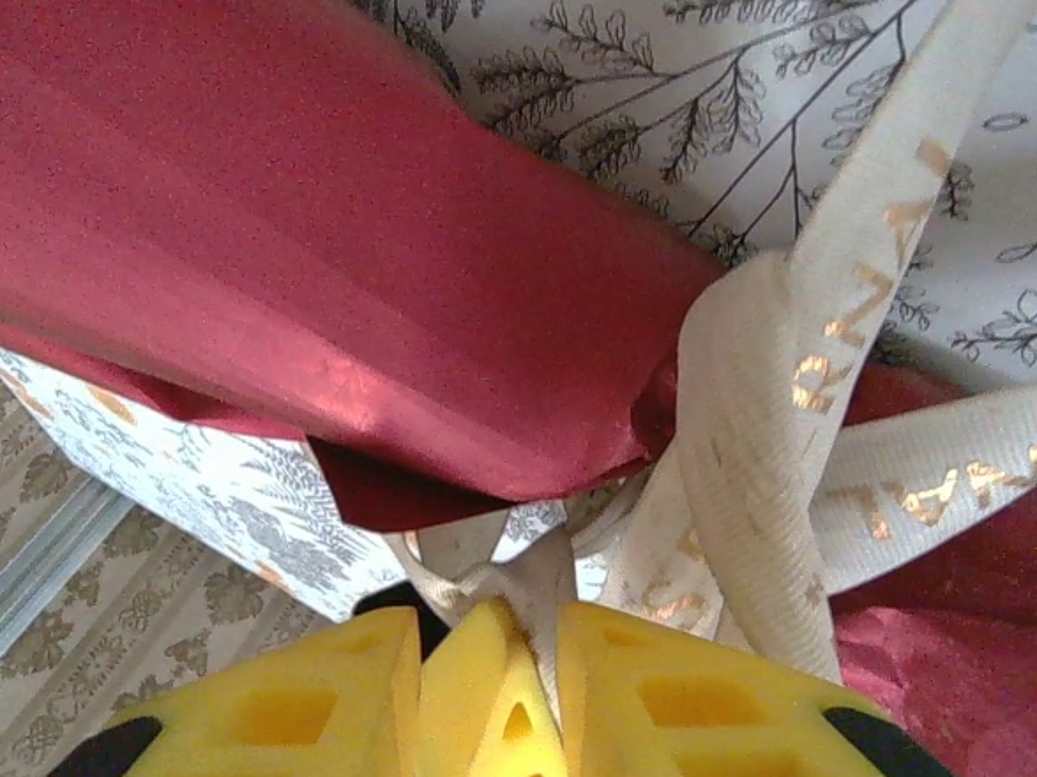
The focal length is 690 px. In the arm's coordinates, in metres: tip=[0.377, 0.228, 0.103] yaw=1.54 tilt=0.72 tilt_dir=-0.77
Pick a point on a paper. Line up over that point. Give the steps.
Paper: at (265, 218)
Spot straight below the gripper: (582, 468)
Error right in the picture ≈ -0.048 m
Error up in the picture ≈ 0.035 m
Picture right, in the arm's axes = (cos(yaw), sin(yaw)) = (cos(1.54), sin(1.54)) = (0.031, 1.000)
Picture up, in the arm's axes = (-sin(yaw), cos(yaw)) = (-1.000, 0.031)
Move = error right × picture right + error up × picture up = -0.048 × (0.031, 1.000) + 0.035 × (-1.000, 0.031) = (-0.036, -0.047) m
Goal = tip + move = (0.377, 0.228) + (-0.036, -0.047) = (0.341, 0.181) m
Length of the move = √((-0.036)² + (-0.047)²) = 0.059 m
Lined up before the move (within 0.02 m)? 0.059 ≥ 0.02, so no
